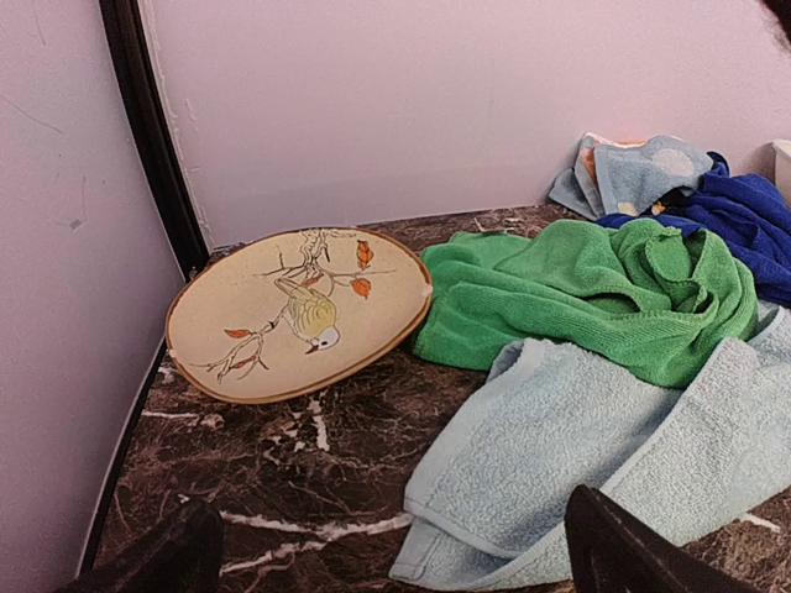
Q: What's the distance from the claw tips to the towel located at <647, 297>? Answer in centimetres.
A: ~21.5 centimetres
